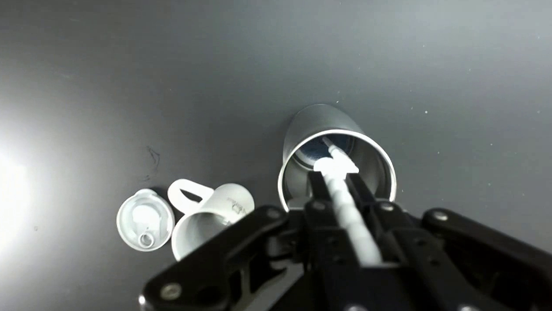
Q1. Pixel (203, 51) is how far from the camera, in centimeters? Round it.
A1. About 45 centimeters

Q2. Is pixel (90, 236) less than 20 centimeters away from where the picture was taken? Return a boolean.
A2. False

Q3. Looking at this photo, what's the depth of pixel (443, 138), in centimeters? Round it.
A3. About 45 centimeters

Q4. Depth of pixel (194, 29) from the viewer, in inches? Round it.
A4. About 17 inches

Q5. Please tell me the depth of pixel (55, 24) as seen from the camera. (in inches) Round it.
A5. About 18 inches

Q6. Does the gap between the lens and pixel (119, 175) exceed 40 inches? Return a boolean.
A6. False

